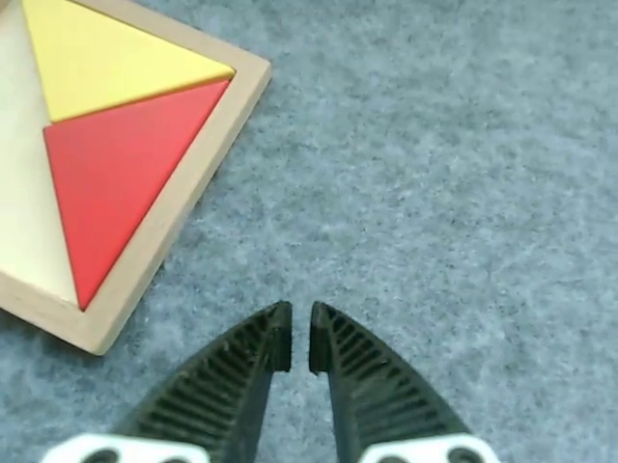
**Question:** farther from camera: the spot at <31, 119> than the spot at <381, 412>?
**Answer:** Yes.

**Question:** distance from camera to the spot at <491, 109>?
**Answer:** It's about 17.9 cm away.

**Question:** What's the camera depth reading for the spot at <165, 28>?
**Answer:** That's 17.0 cm.

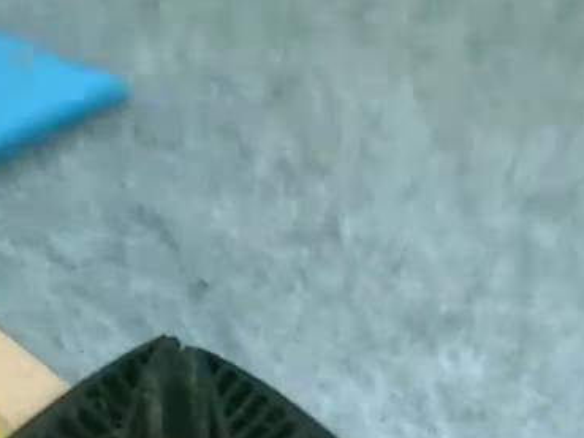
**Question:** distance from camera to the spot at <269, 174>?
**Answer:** It's about 13.8 cm away.

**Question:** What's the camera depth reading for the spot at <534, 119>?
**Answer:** That's 14.3 cm.

